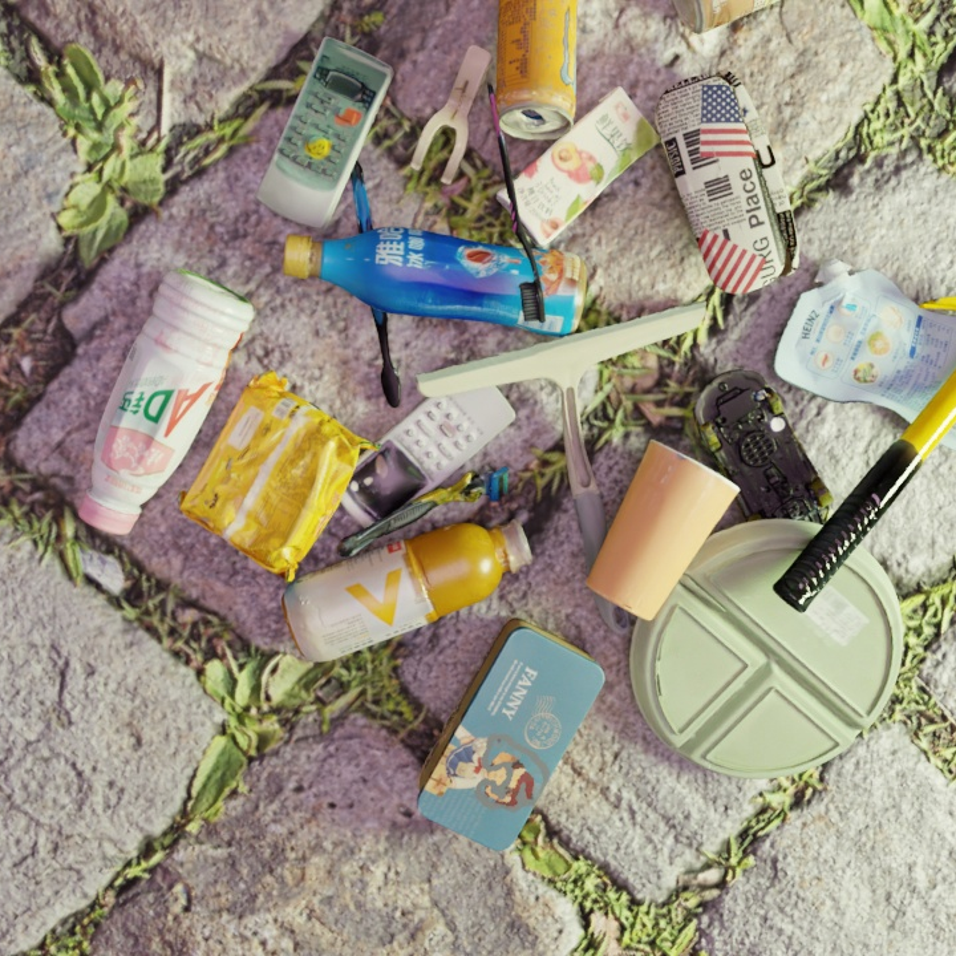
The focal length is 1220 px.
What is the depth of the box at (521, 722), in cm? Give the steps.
Endpoints: (563, 639), (452, 831)
True span ≈ 17.5 cm
Span in the image = √((563 - 452)² + (831 - 639)²) = 222 px
Distance from the camera = focal length × true span / span in the image = 1220 × 17.5 / 222 = 96.2 cm
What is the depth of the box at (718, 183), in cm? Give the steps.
Endpoints: (689, 78), (764, 287)
True span ≈ 16.8 cm
Span in the image = √((764 - 689)² + (287 - 78)²) = 222 px
Distance from the camera = focal length × true span / span in the image = 1220 × 16.8 / 222 = 92.3 cm
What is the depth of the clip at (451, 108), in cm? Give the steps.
Endpoints: (472, 45), (418, 170)
True span ≈ 10.2 cm
Span in the image = √((472 - 418)² + (170 - 45)²) = 136 px
Distance from the camera = focal length × true span / span in the image = 1220 × 10.2 / 136 = 91.5 cm
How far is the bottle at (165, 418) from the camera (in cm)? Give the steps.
Endpoints: (215, 282), (98, 530)
True span ≈ 20.1 cm
Span in the image = √((215 - 98)² + (530 - 282)²) = 274 px
Distance from the camera = focal length × true span / span in the image = 1220 × 20.1 / 274 = 89.5 cm
